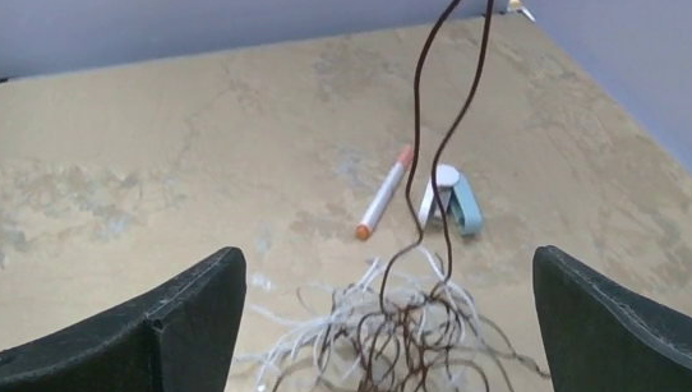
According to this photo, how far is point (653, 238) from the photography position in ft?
1.619

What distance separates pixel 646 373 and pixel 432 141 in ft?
1.638

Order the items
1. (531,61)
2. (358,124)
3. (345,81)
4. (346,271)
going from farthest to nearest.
1. (531,61)
2. (345,81)
3. (358,124)
4. (346,271)

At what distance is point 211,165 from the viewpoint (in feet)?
1.745

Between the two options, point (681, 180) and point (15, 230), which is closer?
point (15, 230)

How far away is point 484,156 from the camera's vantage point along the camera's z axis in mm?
559

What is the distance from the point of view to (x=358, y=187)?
521mm

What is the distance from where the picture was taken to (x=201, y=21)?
0.678m

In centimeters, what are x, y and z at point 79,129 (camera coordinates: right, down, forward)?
(-25.6, -6.4, 55.7)

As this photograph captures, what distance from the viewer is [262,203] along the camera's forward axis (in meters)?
0.503

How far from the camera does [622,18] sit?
616 mm

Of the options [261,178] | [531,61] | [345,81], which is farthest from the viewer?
[531,61]

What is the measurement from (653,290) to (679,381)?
0.444m

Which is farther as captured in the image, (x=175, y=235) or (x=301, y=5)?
(x=301, y=5)

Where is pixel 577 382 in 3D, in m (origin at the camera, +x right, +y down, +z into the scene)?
(0.048, 0.039, 0.111)

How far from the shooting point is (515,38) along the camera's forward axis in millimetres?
720

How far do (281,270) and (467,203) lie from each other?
0.169m

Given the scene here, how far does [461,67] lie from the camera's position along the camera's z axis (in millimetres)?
668

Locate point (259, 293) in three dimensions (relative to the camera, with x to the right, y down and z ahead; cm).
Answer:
(-6.6, 7.6, 43.9)

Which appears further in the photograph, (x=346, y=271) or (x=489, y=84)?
(x=489, y=84)

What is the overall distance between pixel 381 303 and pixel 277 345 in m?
0.084

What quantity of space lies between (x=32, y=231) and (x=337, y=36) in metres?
0.404

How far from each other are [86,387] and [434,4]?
775mm
